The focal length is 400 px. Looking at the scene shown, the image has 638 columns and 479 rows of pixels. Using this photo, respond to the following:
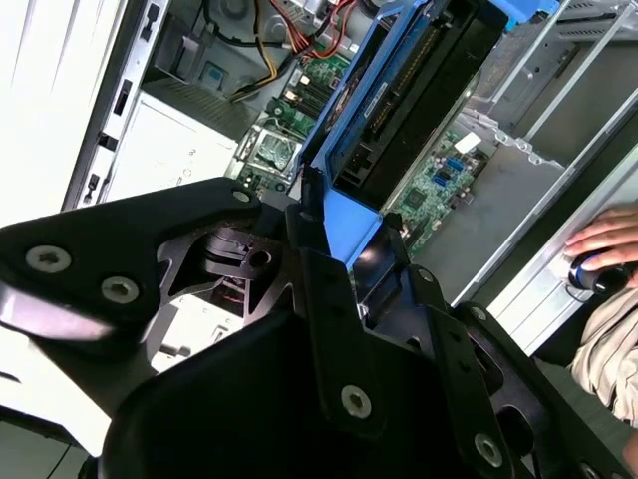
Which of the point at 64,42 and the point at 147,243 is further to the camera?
the point at 64,42

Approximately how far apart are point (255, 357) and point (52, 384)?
33 mm

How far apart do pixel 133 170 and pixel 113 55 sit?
0.277ft

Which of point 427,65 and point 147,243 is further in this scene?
point 427,65

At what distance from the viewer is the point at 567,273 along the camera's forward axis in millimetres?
534

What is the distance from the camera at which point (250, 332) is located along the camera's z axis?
0.076 metres

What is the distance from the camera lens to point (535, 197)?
0.331 metres

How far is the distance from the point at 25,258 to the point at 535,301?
0.627 m

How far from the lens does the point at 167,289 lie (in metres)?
0.093

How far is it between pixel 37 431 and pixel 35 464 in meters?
0.225

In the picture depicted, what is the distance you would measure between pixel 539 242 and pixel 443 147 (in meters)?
0.167

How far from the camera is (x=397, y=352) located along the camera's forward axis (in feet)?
0.287

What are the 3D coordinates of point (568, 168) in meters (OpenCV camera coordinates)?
(0.197, -0.054, 0.306)

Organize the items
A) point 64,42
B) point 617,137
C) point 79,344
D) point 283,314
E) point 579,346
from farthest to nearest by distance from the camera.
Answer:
point 579,346 > point 617,137 > point 64,42 > point 283,314 > point 79,344

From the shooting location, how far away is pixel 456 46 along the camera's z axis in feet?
0.415

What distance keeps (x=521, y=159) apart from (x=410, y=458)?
0.401 meters

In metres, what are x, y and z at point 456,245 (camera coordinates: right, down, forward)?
(0.154, 0.009, 0.437)

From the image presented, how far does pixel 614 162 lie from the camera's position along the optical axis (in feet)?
0.973

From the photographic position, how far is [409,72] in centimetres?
13.1

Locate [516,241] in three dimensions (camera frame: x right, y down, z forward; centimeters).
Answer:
(16.9, 0.4, 33.1)

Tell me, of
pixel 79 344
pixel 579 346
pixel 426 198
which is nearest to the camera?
pixel 79 344

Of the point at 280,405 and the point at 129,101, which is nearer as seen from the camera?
the point at 280,405

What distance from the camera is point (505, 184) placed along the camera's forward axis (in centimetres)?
40.4
